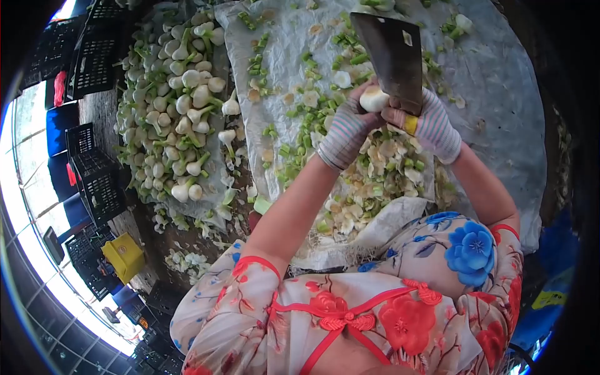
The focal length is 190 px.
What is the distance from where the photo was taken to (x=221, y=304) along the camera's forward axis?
0.19m

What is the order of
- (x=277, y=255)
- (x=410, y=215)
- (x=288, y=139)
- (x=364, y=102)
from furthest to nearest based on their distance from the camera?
(x=288, y=139)
(x=410, y=215)
(x=277, y=255)
(x=364, y=102)

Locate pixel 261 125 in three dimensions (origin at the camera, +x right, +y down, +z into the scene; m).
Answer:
(-0.082, -0.177, 0.485)

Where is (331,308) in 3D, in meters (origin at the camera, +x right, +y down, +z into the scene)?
(0.046, 0.137, 0.192)

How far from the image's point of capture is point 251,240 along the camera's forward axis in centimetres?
28.4

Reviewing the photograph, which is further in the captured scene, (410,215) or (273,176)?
(273,176)

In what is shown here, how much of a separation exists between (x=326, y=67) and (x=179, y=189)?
0.58 meters

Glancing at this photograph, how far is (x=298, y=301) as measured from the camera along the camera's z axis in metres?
0.19

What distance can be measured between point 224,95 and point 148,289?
209.9 cm

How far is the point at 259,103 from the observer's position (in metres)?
0.46

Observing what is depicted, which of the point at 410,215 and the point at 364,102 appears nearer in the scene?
the point at 364,102

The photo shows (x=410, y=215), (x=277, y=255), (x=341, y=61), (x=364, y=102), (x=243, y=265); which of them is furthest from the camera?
(x=410, y=215)

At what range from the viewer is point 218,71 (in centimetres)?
45.5

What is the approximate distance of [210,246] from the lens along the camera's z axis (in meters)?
0.80

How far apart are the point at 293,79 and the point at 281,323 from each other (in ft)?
1.61

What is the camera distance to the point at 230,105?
0.45m

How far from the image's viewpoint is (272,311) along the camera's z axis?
0.19m

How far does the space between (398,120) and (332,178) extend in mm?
126

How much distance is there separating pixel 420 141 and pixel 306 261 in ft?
1.26

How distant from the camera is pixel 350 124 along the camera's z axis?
9.08 inches

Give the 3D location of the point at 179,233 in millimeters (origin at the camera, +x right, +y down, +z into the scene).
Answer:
(-573, 212, 844)

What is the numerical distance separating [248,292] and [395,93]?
0.973 ft
